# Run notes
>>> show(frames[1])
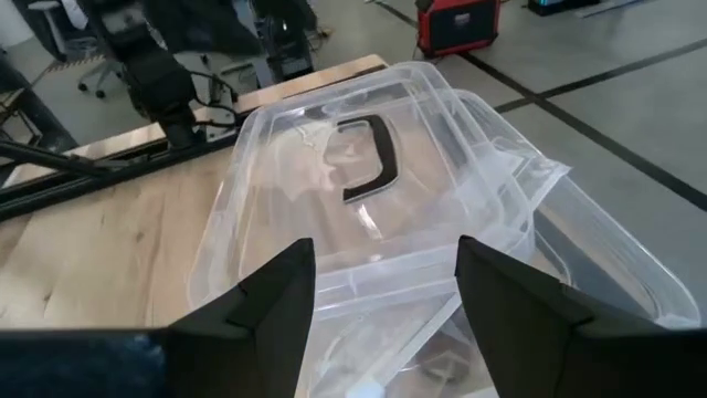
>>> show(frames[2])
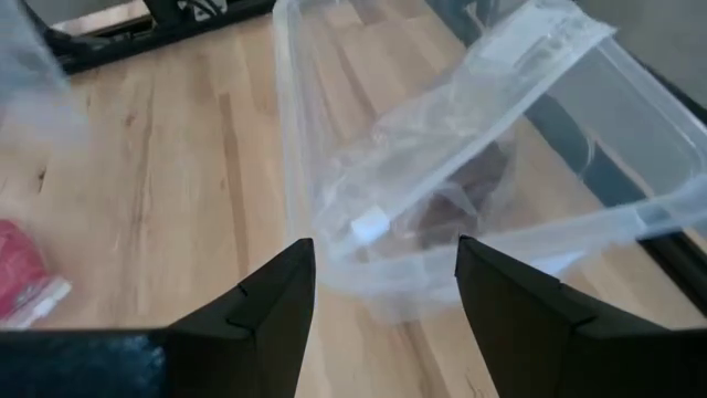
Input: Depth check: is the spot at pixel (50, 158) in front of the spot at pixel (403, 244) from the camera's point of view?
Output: No.
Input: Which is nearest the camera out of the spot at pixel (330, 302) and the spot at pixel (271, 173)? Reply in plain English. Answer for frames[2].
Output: The spot at pixel (330, 302) and the spot at pixel (271, 173) differ in depth, and the closer of them is the spot at pixel (330, 302).
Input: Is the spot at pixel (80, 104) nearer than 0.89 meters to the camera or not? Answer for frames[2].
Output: Yes.
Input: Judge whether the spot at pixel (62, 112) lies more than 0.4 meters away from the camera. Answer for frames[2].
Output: Yes.
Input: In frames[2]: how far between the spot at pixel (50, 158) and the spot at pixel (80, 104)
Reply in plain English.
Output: The distance of the spot at pixel (50, 158) from the spot at pixel (80, 104) is about 0.10 meters.
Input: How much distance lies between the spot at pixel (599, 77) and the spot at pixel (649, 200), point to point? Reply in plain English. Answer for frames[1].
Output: The distance from the spot at pixel (599, 77) to the spot at pixel (649, 200) is 0.92 meters.
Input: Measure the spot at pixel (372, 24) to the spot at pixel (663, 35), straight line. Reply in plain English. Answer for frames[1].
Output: Straight-line distance, the spot at pixel (372, 24) to the spot at pixel (663, 35): 1.99 meters.
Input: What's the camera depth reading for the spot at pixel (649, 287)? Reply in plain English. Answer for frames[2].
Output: Seen from the camera, the spot at pixel (649, 287) lies at a depth of 0.26 meters.
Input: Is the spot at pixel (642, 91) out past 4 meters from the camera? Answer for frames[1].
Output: No.
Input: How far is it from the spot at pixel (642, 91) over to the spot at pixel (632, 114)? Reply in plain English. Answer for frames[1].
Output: The 3D distance between the spot at pixel (642, 91) and the spot at pixel (632, 114) comes to 0.24 meters.
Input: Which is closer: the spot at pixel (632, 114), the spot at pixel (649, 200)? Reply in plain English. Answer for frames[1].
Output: The spot at pixel (632, 114) and the spot at pixel (649, 200) differ in depth, and the closer of them is the spot at pixel (649, 200).
